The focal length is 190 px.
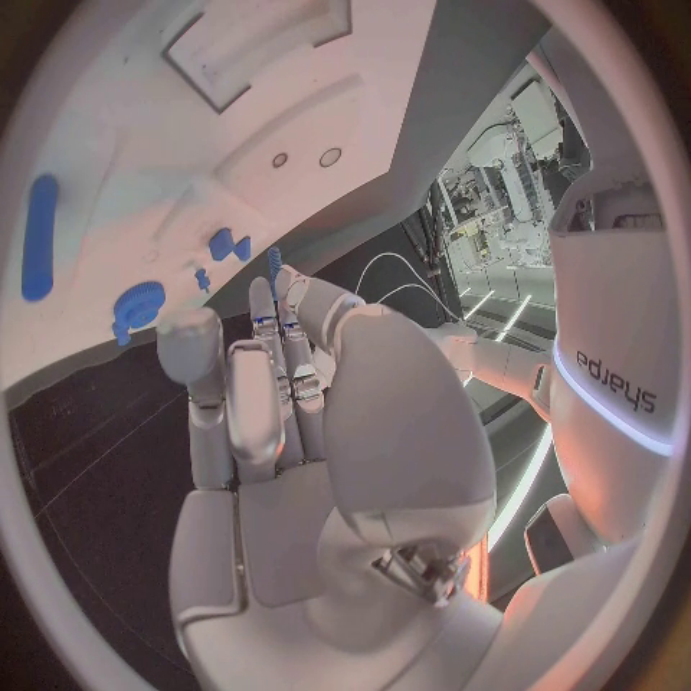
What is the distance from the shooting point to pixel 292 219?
23.2 centimetres

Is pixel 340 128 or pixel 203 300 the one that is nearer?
pixel 340 128

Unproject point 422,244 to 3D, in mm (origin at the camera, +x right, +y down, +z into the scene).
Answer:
(318, -306, 660)

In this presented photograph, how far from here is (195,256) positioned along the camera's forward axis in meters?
0.163

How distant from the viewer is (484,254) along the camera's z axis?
2.734 metres

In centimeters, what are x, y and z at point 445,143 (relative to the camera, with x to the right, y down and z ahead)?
(15.9, -24.0, 20.3)

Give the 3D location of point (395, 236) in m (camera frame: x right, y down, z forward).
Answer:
(0.205, -0.314, 0.647)

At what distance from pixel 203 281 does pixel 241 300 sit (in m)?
0.286

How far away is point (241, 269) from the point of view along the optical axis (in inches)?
11.12

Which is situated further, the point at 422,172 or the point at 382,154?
the point at 422,172

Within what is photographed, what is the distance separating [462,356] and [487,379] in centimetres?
7.5

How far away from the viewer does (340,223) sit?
1.153 ft

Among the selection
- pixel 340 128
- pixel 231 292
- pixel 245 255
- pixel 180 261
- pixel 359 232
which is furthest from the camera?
pixel 359 232

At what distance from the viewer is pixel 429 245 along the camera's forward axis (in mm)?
644

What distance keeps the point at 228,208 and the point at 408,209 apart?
0.517m

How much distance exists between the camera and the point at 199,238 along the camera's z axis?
143 mm

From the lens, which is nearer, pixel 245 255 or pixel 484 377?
pixel 245 255

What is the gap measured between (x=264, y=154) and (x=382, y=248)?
60.3 cm

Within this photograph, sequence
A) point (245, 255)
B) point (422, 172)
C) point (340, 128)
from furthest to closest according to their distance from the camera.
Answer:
point (422, 172), point (245, 255), point (340, 128)

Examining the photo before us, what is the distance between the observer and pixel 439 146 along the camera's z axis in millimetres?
207

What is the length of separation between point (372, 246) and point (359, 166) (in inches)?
18.91

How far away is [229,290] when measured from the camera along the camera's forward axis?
0.331 m

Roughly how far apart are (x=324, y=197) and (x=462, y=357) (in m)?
0.412
